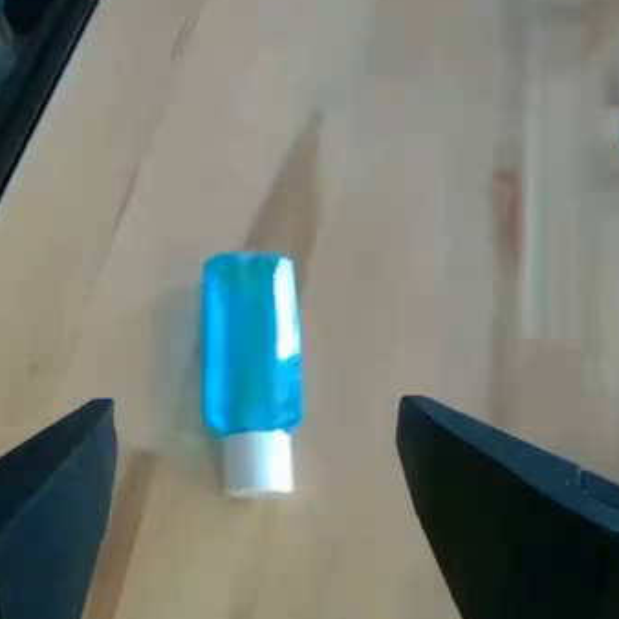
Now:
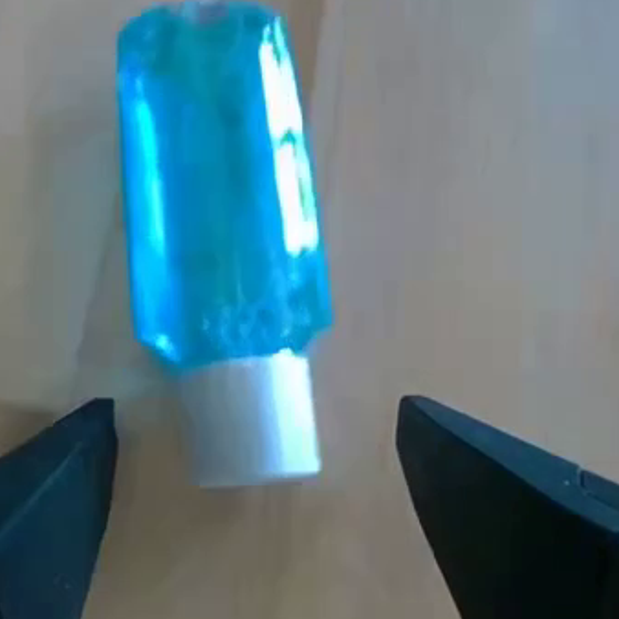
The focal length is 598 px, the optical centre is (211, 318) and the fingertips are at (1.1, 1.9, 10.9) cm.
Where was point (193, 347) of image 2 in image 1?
[231, 424]
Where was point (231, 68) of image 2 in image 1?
[261, 287]
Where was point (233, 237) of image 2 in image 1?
[257, 371]
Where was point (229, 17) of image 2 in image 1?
[262, 264]
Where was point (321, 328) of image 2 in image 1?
[299, 421]
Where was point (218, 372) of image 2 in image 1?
[242, 438]
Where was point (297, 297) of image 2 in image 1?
[287, 404]
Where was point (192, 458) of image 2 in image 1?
[222, 482]
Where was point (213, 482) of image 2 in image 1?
[231, 495]
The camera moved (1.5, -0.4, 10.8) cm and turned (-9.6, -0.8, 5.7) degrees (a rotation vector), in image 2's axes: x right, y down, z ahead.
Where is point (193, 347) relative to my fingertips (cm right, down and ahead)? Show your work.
In image 1: (231, 424)
Lens distortion: small
With the camera's turn undone = (231, 424) rotated by (9.6, 0.8, -5.7) degrees = (244, 320)
Parallax in x = 244 - 193 = 51 px
Pixels from centre = 244 - 211 = 33 px
Depth = (focal length * move right - pixels from centre * move ahead) / parallax = (598 * 1.5 - 33 * 10.8) / 51 = (897 - 356.4) / 51 = 540.6 / 51 = 10.6 cm
Right of the camera = (x - centre x) * depth / focal length = (193 - 211) * 10.6 / 598 = -0.3 cm
Down from the camera = (y - centre y) * depth / focal length = (347 - 318) * 10.6 / 598 = 0.5 cm
From the fingertips = (right, down, depth) - fingertips = (-0.3, 0.5, 10.6) - (1.1, 1.9, 10.9) = (-1.4, -1.4, -0.3) cm
Would the fingertips close on that exact spot? maybe
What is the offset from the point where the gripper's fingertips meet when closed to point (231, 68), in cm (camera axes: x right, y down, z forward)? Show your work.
In image 1: (261, 287)
Lens distortion: small
With the camera's turn undone = (261, 287) rotated by (9.6, 0.8, -5.7) degrees = (262, 179)
Parallax in y = 179 - 68 = 111 px
Pixels from centre = 179 - 318 = -139 px
Depth = (focal length * move down - pixels from centre * move ahead) / parallax = (598 * (-0.4) - (-139) * 10.8) / 111 = (-239.2 - (-1501.2)) / 111 = 1262 / 111 = 11.4 cm
Right of the camera = (x - centre x) * depth / focal length = (231 - 211) * 11.4 / 598 = 0.4 cm
Down from the camera = (y - centre y) * depth / focal length = (68 - 318) * 11.4 / 598 = -4.8 cm
From the fingertips = (right, down, depth) - fingertips = (0.4, -4.8, 11.4) - (1.1, 1.9, 10.9) = (-0.7, -6.7, 0.5) cm
Would the fingertips close on that exact spot? no
